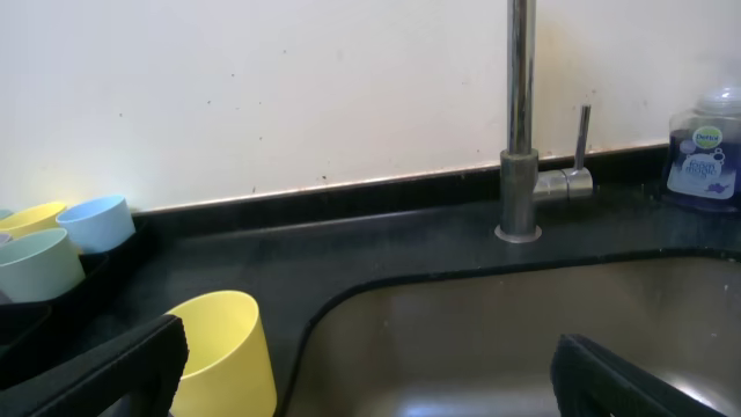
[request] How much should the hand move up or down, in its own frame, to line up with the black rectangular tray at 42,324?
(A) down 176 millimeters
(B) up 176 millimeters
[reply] A
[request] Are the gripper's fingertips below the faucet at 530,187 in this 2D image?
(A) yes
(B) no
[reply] A
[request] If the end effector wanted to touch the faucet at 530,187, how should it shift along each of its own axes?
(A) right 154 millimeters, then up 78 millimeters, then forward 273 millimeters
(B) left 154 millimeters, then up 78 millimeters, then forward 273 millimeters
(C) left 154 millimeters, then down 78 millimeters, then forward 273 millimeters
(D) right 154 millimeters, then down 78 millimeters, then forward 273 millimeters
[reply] D
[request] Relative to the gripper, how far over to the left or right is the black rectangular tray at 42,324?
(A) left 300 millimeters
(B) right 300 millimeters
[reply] A
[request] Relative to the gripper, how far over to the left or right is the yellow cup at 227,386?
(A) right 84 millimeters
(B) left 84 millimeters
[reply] B
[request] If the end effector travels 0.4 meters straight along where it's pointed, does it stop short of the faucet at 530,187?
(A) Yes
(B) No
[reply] B
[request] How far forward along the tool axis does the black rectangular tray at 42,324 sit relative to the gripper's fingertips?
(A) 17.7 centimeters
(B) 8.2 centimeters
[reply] A
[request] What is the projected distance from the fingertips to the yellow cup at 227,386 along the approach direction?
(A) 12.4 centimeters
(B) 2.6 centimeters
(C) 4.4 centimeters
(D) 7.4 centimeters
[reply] D
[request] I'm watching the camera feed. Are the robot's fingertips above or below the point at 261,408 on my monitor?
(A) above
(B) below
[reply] A
